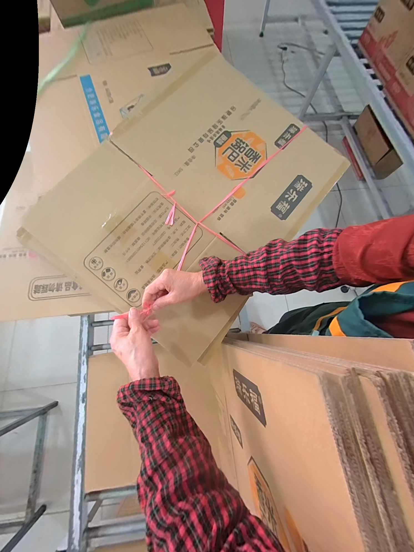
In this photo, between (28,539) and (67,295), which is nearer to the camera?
(67,295)

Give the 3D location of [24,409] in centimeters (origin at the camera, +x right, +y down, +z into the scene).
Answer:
(-100.0, 73.1, 100.8)

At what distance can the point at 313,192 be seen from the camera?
54.9 cm

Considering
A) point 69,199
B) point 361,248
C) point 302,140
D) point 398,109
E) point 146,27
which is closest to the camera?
point 361,248

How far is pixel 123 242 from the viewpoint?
16.37 inches

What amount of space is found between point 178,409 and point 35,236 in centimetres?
45.8

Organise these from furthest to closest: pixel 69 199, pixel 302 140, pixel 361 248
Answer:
pixel 302 140 > pixel 69 199 > pixel 361 248

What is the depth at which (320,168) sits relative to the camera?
52.9cm

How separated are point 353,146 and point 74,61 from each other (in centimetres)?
157.0

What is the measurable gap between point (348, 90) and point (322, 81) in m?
0.217

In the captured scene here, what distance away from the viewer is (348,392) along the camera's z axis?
0.138m

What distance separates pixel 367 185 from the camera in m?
1.308

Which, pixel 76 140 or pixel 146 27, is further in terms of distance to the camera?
pixel 146 27

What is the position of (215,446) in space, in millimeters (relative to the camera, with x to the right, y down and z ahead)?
(29, 611, 659)

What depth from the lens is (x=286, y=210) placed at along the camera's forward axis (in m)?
0.460

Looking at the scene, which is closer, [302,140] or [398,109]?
[302,140]

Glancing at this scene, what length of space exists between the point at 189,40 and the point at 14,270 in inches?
38.16

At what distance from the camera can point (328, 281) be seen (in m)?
0.294

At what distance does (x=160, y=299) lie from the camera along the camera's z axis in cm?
36.0

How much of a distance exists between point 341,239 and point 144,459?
379 millimetres

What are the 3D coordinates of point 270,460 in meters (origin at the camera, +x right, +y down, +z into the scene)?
(0.083, 0.244, 0.243)

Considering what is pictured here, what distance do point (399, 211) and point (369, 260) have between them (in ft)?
5.554

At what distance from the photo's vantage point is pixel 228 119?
0.479m
